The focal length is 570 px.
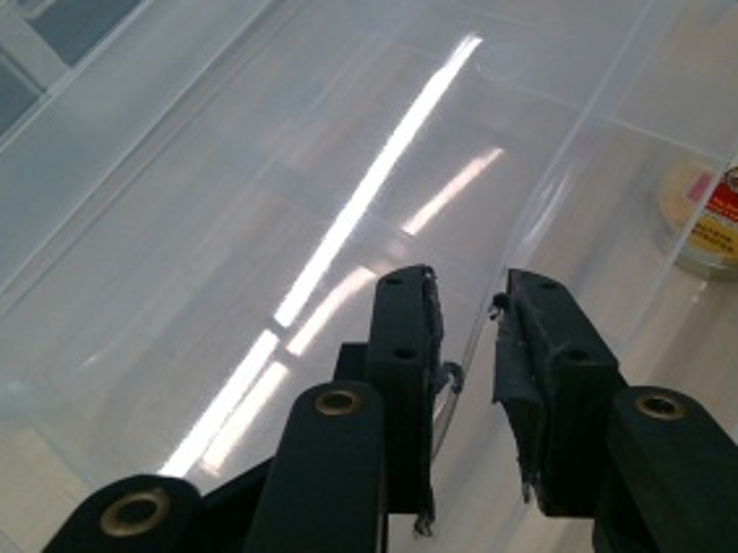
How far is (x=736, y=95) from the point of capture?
0.306m

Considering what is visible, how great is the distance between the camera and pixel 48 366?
30.4 cm

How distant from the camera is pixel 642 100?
0.321 m

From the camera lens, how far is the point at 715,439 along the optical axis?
0.062m

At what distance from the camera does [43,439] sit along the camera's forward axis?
0.938ft

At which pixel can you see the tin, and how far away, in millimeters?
[723, 217], 267 millimeters

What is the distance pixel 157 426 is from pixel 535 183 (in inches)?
9.01

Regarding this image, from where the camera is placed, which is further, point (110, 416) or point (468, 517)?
point (110, 416)

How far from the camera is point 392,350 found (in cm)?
8.2

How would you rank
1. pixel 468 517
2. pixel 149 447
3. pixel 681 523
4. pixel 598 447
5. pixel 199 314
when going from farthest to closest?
pixel 199 314 → pixel 149 447 → pixel 468 517 → pixel 598 447 → pixel 681 523

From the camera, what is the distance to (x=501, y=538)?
24.4 centimetres

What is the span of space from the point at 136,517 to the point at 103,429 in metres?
0.252

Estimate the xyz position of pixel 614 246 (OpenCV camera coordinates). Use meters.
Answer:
(0.133, -0.016, 0.296)

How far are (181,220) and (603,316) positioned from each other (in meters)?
0.233

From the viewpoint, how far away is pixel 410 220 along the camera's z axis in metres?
0.300

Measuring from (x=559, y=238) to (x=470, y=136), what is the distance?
0.244 ft

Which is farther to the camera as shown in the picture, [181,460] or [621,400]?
[181,460]

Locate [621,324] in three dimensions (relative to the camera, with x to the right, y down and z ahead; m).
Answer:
(0.129, 0.025, 0.277)
